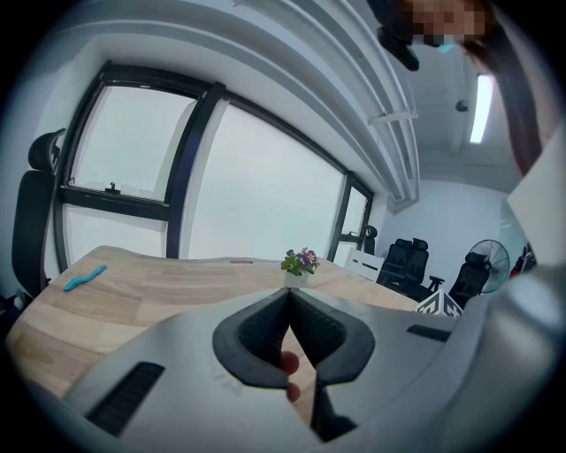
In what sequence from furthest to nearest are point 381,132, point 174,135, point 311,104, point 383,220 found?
1. point 383,220
2. point 381,132
3. point 311,104
4. point 174,135

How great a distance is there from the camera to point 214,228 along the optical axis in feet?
2.878

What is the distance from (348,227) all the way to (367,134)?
127.7 cm

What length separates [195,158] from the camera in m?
0.635

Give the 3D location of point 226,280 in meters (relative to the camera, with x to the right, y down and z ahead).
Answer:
(-0.219, 0.209, 0.448)

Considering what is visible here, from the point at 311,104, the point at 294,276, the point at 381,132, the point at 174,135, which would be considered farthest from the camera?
the point at 381,132

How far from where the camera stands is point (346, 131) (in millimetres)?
995

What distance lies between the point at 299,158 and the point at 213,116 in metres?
0.791

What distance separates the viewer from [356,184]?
172.8 cm

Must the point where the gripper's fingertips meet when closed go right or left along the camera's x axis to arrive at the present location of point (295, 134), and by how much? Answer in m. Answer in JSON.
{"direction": "right", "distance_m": 0.077}

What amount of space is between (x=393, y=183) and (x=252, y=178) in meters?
2.335

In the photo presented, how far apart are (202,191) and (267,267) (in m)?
0.644

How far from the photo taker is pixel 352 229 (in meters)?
1.984

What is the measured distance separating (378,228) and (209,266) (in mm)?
2435

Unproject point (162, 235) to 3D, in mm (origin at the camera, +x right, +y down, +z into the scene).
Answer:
(-756, 69, 641)

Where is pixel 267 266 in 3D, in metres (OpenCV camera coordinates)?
(-0.097, 0.221, 0.673)

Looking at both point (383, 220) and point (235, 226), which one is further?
point (383, 220)

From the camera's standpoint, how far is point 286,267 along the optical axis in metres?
0.491

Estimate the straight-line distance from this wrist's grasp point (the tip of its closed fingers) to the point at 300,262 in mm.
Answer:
391

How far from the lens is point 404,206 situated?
94.10 inches

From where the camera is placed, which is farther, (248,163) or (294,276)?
(248,163)

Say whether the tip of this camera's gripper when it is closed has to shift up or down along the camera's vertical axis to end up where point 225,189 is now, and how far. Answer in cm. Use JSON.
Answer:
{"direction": "up", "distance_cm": 29.7}

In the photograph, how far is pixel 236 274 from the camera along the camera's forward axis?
51.0cm

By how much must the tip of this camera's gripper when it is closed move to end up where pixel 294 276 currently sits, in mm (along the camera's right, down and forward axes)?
(26, 148, 385)

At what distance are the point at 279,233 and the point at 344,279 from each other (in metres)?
0.685

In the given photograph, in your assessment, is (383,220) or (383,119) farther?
(383,220)

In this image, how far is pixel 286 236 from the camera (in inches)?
49.99
